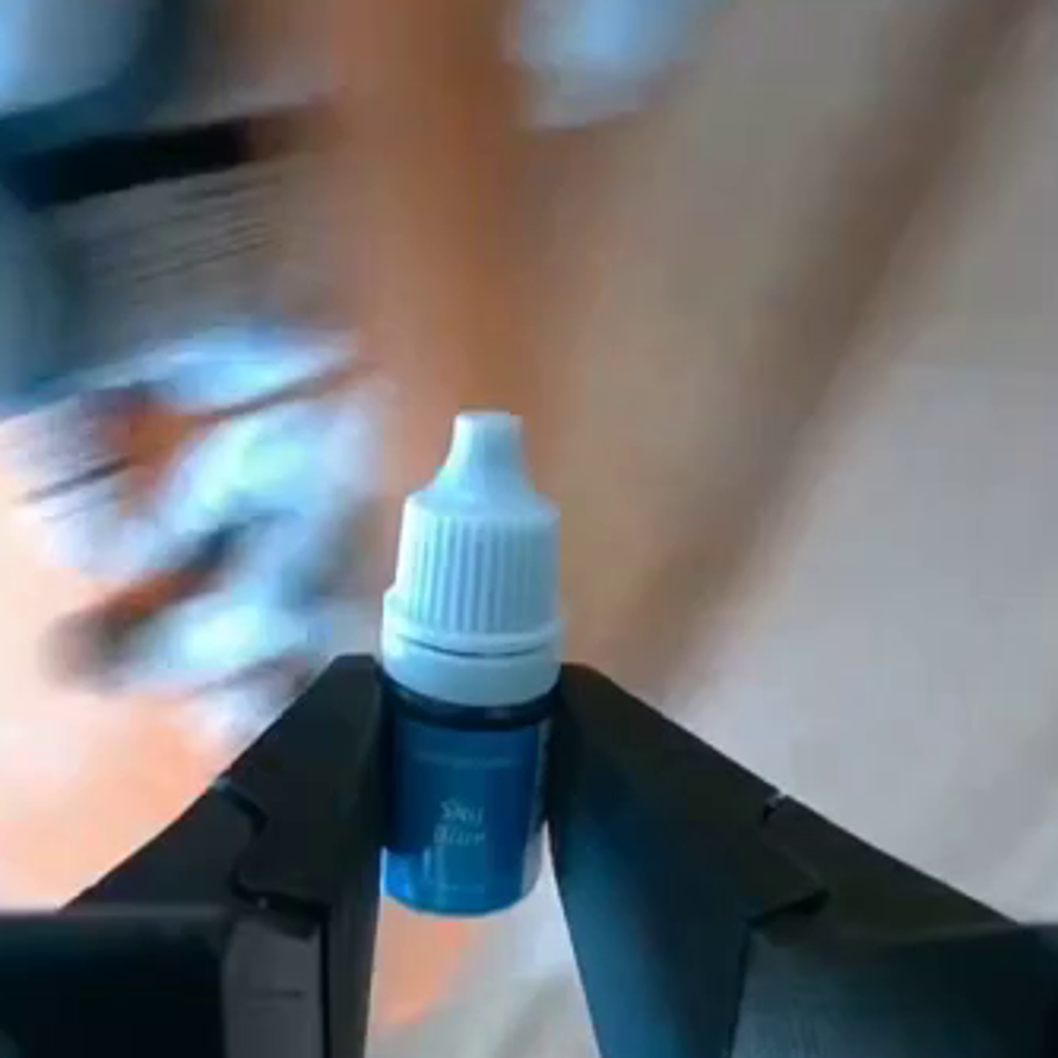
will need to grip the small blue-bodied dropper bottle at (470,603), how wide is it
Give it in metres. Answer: approx. 0.016 m
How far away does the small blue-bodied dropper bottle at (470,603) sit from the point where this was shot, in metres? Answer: approx. 0.090 m
